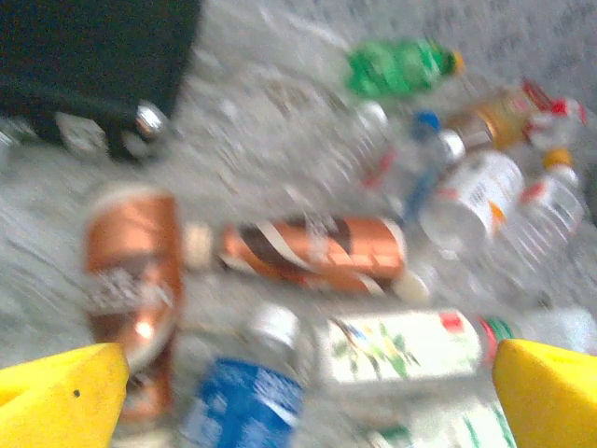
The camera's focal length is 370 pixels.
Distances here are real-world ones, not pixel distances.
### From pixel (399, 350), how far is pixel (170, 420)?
~156 millimetres

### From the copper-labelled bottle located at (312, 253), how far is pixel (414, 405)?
~137 millimetres

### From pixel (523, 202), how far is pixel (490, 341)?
~172 millimetres

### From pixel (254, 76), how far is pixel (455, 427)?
~360 millimetres

